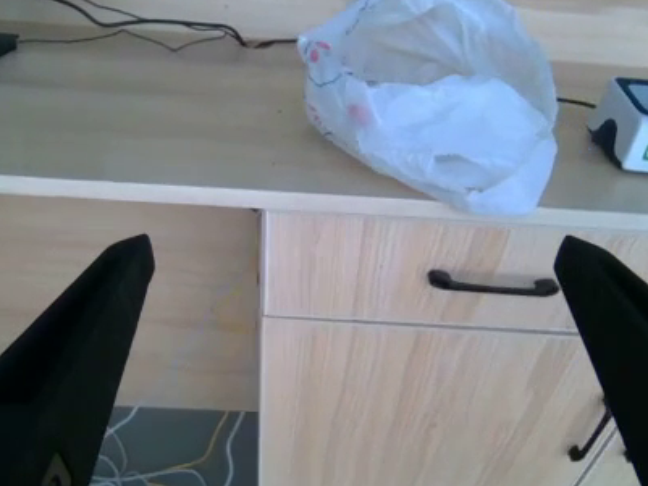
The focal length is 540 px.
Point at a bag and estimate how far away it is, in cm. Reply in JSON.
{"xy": [433, 96], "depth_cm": 41.8}
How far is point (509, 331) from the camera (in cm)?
57.3
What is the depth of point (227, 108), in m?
0.609
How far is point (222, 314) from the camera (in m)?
1.188
